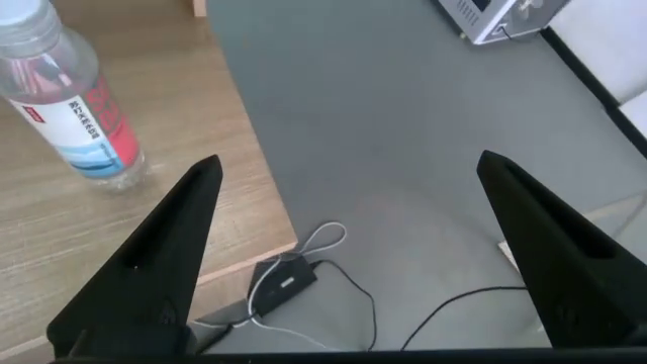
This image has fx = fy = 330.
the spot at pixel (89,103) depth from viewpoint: 0.204 meters
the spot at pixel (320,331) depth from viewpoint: 1.020 meters
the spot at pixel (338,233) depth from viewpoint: 1.152 meters
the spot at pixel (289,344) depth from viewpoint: 0.981 meters
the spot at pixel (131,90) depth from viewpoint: 0.356 meters
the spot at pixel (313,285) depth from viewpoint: 1.061 meters
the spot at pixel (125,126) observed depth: 0.258 meters
